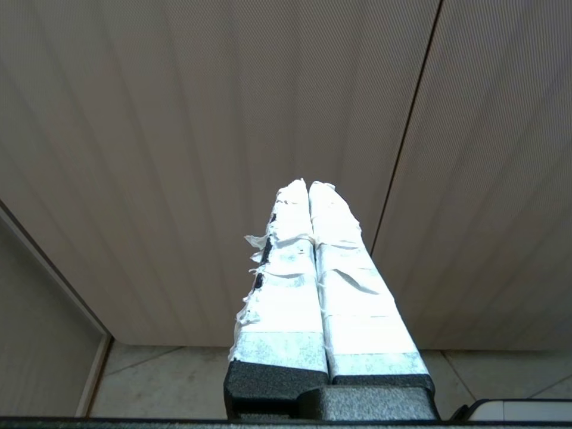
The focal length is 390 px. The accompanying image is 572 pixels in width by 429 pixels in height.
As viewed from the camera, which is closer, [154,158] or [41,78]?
[41,78]

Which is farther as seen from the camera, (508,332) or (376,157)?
(508,332)

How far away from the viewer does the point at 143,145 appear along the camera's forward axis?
1.165 ft

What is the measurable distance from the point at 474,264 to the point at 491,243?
0.148 feet

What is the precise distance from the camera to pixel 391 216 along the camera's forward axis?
1.404ft

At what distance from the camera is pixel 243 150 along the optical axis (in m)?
0.358

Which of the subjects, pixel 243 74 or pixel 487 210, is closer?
pixel 243 74

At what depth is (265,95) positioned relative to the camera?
12.43 inches

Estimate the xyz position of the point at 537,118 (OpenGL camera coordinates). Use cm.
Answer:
(21.1, 8.0, -33.1)

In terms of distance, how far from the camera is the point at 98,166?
1.238 ft

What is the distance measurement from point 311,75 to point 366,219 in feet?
0.612

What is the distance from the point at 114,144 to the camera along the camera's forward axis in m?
0.356

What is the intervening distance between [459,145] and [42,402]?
0.665 meters

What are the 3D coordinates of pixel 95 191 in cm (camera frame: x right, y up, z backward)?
(-20.1, 2.4, -40.4)

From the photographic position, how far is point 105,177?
0.388m

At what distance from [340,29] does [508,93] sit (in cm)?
14.8

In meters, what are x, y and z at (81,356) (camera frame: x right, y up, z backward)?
(-0.366, -0.254, -0.679)

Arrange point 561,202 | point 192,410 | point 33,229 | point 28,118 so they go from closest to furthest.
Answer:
point 28,118
point 561,202
point 33,229
point 192,410

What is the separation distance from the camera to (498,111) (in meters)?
0.326

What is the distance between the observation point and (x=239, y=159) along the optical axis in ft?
1.204

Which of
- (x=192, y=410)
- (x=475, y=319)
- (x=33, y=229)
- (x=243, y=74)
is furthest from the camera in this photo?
(x=192, y=410)

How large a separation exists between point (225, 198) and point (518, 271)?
0.395m

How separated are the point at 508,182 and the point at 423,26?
0.196m
